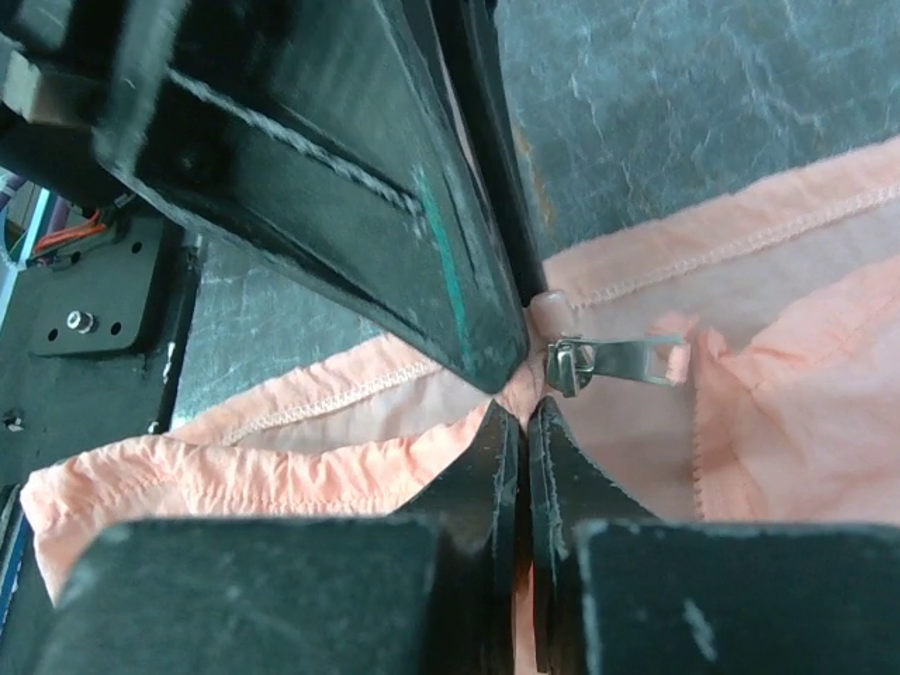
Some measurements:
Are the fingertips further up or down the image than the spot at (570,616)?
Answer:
up
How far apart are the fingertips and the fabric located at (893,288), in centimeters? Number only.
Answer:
10.2
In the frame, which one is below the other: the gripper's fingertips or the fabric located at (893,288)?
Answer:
the gripper's fingertips
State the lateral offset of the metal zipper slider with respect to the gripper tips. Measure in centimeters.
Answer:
right 1.5
